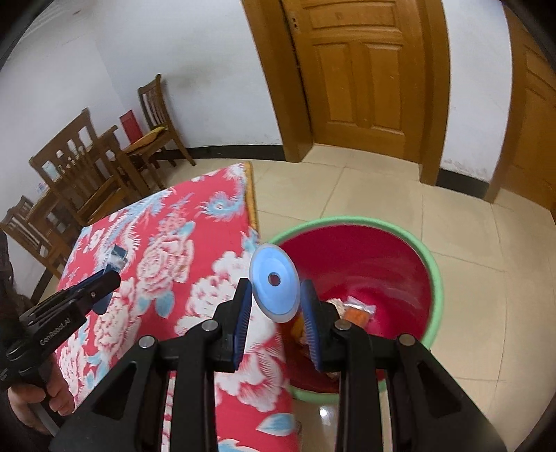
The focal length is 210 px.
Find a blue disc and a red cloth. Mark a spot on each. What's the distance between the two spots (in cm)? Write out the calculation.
Blue disc: pixel (273, 273), depth ≈ 13.2 cm
Red cloth: pixel (188, 239), depth ≈ 30.5 cm
Gap in the image plane ≈ 13.2 cm
Depth gap = 30.5 − 13.2 = 17.3 cm
Distance = √(gap in the image plane² + depth gap²) = √(13.2² + 17.3²) = 21.8 cm
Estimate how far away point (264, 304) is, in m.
0.121
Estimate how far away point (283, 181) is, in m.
1.287
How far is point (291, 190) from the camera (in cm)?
121.9
